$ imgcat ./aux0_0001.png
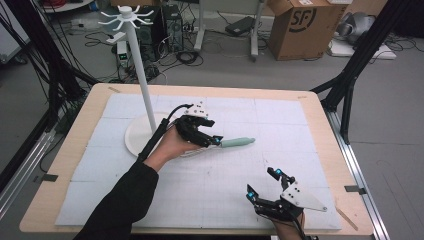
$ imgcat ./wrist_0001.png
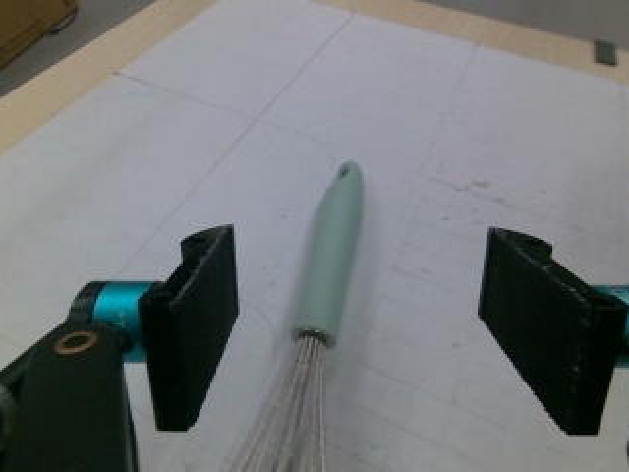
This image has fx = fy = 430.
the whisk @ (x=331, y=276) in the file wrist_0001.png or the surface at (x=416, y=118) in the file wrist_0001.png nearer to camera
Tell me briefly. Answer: The whisk @ (x=331, y=276) in the file wrist_0001.png, I think.
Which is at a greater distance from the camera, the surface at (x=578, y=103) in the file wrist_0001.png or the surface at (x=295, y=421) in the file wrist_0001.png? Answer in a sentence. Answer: It would be the surface at (x=578, y=103) in the file wrist_0001.png.
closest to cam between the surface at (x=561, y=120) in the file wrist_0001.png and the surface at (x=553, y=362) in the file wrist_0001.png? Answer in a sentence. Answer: It looks like the surface at (x=553, y=362) in the file wrist_0001.png is nearer.
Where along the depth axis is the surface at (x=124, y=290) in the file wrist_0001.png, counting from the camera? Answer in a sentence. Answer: That's 0.08 m.
